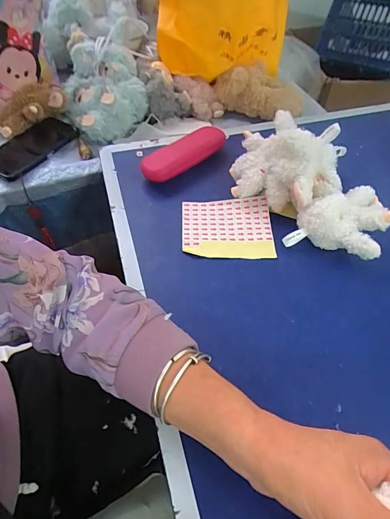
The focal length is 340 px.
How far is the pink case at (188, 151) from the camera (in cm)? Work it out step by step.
Opposite edges: (142, 174), (224, 134)
Physical span: about 14.3 cm
Apparent span = sqrt((224 - 142)^2 + (174 - 134)^2) = 91 px
Distance from the camera = focal length * physical span / apparent span = 340 * 14.3 / 91 = 53.4 cm
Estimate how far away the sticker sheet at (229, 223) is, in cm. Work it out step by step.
Opposite edges: (182, 228), (271, 228)
Physical span: about 12.2 cm
Apparent span = 271 - 182 = 89 px
Distance from the camera = focal length * physical span / apparent span = 340 * 12.2 / 89 = 46.6 cm
